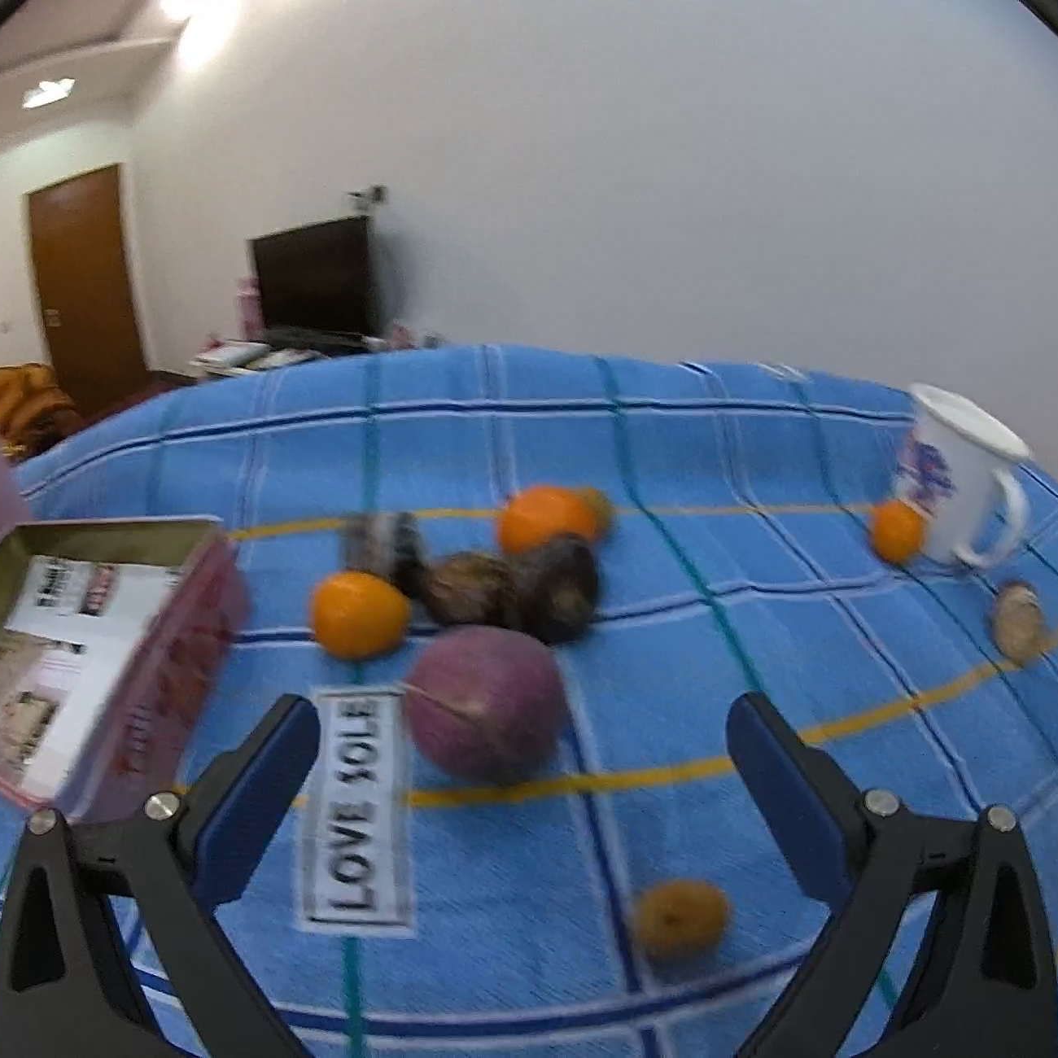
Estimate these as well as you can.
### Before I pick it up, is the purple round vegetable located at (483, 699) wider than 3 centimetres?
yes

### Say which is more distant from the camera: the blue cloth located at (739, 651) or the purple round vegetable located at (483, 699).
the blue cloth

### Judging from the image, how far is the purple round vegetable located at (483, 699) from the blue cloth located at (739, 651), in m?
0.122 metres

